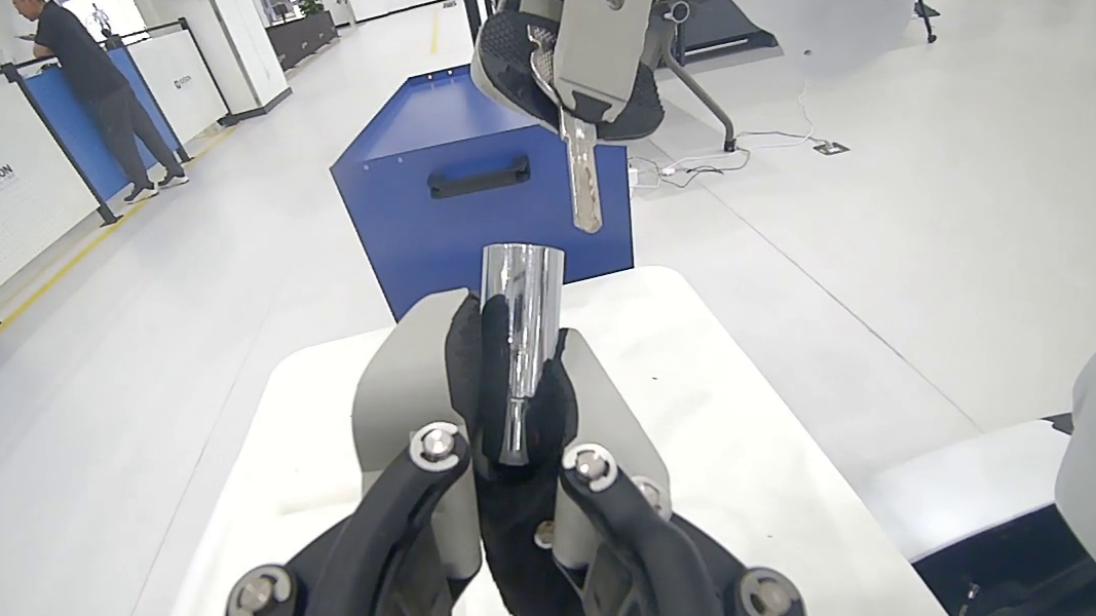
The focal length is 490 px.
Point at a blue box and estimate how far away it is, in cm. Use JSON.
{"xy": [446, 175], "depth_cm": 67.8}
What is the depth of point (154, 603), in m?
1.106
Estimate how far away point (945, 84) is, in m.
2.634
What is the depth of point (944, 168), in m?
1.955
